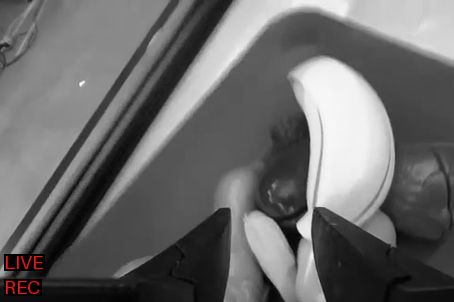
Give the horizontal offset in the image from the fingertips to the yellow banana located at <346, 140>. 3.0 centimeters right
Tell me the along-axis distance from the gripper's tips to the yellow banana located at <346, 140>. roughly 2.1 centimeters
